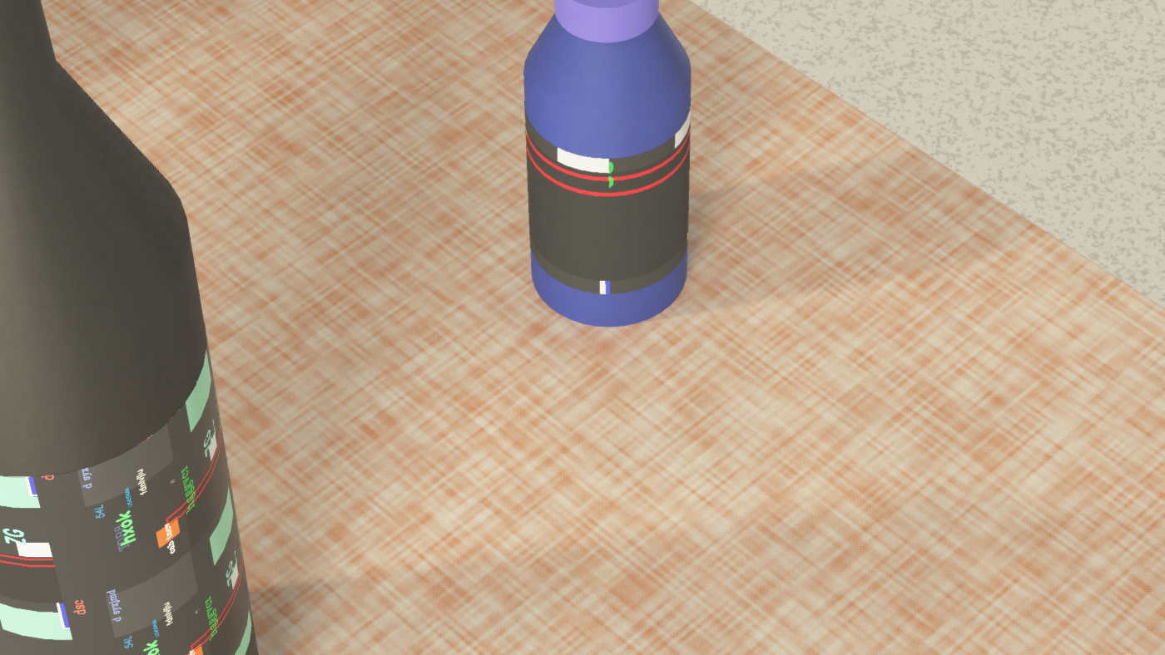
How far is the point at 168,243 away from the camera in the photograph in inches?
25.44

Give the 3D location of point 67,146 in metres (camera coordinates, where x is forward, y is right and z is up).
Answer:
(0.618, -0.111, 0.039)

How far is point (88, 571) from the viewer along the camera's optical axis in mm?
684

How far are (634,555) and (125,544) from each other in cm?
19.1

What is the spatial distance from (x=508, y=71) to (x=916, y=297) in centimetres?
16.7

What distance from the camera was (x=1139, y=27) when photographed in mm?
2292

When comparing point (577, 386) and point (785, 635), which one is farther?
point (577, 386)

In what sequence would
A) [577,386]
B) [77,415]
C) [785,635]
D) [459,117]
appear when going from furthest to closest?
[459,117]
[577,386]
[785,635]
[77,415]

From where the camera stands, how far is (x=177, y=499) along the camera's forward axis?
68.5cm

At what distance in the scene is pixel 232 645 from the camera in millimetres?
744

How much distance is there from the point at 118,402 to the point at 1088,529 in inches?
12.36

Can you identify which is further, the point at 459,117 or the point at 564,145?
the point at 459,117

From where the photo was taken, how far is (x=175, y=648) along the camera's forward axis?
72.0cm

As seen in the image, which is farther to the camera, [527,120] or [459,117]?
[459,117]

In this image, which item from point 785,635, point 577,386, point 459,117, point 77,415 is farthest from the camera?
point 459,117

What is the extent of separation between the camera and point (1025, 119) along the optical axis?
222.2 centimetres

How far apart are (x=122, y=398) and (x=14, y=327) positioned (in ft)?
0.114

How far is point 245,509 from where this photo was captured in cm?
84.1

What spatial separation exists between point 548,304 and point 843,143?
0.120 meters

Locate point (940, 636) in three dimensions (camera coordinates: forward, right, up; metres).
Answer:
(0.807, 0.101, -0.087)

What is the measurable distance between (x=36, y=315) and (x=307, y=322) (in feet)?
0.879

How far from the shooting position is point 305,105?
95.7 cm

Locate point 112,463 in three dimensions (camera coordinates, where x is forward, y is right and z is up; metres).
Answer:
(0.660, -0.108, -0.031)
